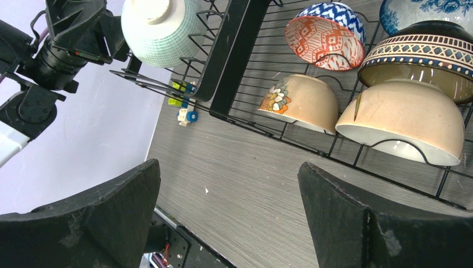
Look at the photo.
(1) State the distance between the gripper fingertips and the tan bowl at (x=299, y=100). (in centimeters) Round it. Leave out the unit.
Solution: 18
